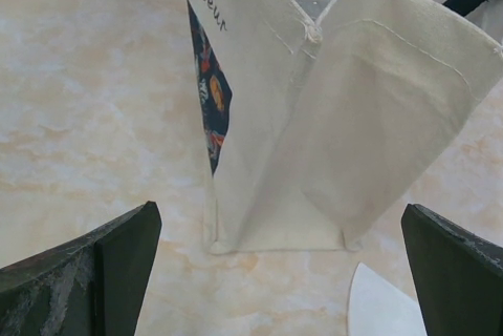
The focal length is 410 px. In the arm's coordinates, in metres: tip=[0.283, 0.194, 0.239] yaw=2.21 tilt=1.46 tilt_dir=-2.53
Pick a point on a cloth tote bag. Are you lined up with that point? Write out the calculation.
Cloth tote bag: pixel (329, 111)
Going straight down, the gripper lands at: (214, 330)
Gap right in the image: about 0.047 m
Gap up in the image: about 0.108 m
Image right, in the arm's axes = (cos(yaw), sin(yaw)) = (cos(2.21), sin(2.21)) = (-0.597, 0.803)
Image up, in the arm's axes = (-sin(yaw), cos(yaw)) = (-0.803, -0.597)
Move = gap right * image right + gap up * image up = 0.047 * (-0.597, 0.803) + 0.108 * (-0.803, -0.597) = (-0.115, -0.027) m
New position = tip + move = (0.283, 0.194) + (-0.115, -0.027) = (0.168, 0.167) m
Distance to move = sqrt((-0.115)^2 + (-0.027)^2) = 0.118 m
Lined up (within 0.02 m)? 0.118 >= 0.02, so no
